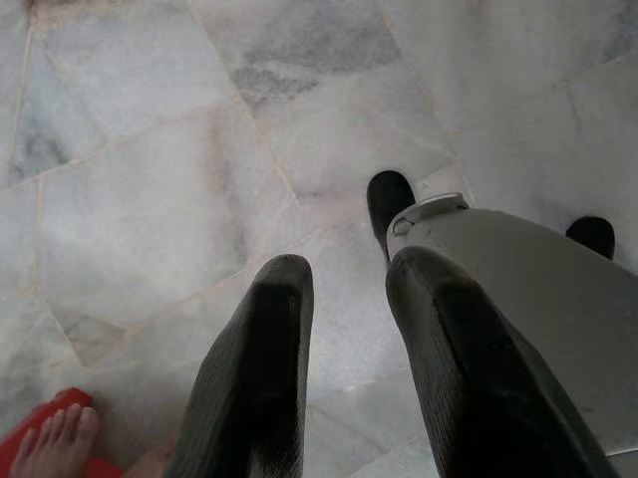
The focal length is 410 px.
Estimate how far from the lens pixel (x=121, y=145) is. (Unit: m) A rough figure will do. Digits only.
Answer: 0.67
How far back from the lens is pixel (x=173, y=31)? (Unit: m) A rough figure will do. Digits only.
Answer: 0.65
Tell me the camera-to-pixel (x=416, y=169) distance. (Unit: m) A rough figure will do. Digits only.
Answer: 0.64
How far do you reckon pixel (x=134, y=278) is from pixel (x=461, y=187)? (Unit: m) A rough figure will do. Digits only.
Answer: 0.56
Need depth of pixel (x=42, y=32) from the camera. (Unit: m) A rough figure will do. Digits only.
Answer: 0.66
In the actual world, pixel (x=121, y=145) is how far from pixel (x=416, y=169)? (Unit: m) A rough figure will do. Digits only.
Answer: 0.49
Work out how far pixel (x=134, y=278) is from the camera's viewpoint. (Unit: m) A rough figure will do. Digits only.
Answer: 0.69
